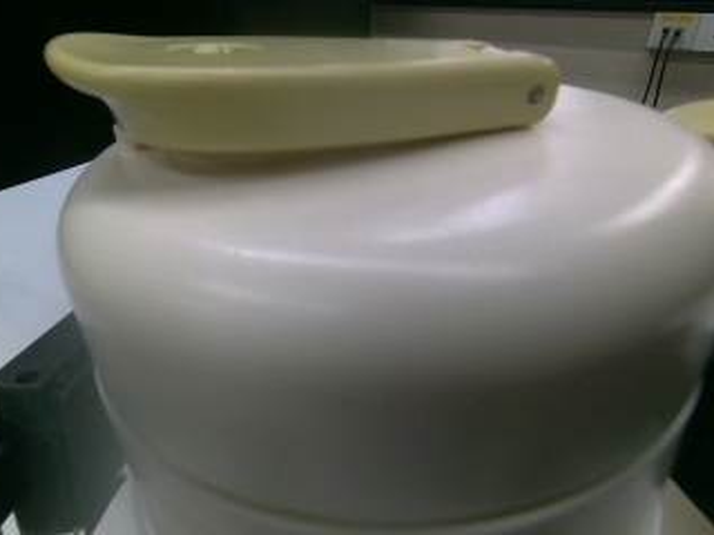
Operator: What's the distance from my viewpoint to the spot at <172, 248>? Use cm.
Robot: 4.9 centimeters
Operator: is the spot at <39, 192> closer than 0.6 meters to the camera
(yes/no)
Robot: yes
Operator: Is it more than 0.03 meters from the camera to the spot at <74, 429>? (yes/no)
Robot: yes
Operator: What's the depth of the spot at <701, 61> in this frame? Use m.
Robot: 1.115 meters
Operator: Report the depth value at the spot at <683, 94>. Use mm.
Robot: 1157 millimeters
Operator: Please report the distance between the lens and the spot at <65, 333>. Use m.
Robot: 0.069 meters
